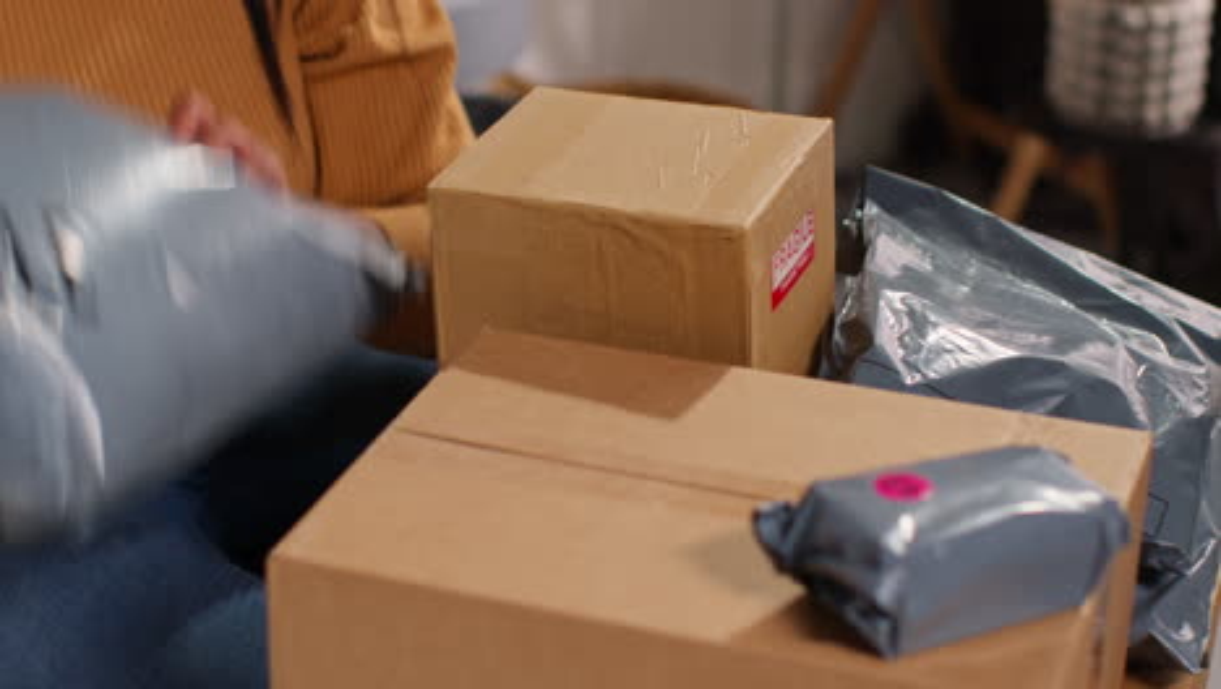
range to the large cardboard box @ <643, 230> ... 180 centimetres
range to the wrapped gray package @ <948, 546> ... 153 centimetres
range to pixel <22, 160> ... 173 centimetres
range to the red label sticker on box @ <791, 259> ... 187 centimetres
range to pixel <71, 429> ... 165 centimetres
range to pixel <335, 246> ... 186 centimetres
